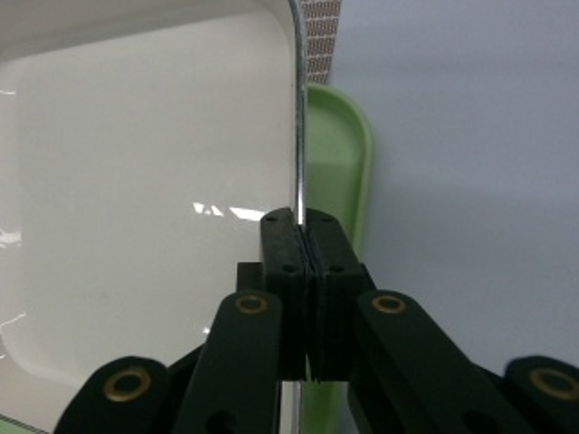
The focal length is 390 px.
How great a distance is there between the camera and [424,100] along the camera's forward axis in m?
0.175

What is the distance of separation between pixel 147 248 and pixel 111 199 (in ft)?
0.090

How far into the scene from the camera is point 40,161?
0.173 meters

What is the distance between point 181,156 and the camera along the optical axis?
155 mm

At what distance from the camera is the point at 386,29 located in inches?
7.67

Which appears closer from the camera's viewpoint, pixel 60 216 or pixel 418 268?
pixel 418 268

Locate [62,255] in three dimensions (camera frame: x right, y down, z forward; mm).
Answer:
(-102, 18, 169)

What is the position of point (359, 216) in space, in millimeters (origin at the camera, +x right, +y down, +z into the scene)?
(26, 0, 150)

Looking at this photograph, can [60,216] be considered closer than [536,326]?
No

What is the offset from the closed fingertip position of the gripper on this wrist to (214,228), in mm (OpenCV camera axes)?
(-29, -4, 35)

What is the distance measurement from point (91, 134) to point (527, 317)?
18.3 centimetres

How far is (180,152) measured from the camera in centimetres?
15.5

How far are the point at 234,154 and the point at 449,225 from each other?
0.085m

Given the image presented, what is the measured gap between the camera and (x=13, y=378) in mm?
165

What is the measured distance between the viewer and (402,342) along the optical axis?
0.063m

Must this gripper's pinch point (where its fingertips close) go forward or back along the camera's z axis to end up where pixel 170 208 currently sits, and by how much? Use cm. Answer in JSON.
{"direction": "forward", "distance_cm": 4.3}

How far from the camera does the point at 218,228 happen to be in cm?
14.7

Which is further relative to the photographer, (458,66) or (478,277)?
(458,66)

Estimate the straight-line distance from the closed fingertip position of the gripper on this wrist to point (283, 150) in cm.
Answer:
3.9

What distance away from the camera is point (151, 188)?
0.521 feet

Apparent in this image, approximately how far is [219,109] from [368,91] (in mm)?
74

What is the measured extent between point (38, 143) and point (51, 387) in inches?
4.32

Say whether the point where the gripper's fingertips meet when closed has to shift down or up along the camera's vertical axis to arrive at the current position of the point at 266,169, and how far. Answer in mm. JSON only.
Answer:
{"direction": "up", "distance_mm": 25}

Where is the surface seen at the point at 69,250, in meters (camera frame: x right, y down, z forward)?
(-0.098, 0.015, 0.168)

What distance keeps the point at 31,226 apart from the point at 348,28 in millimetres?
182
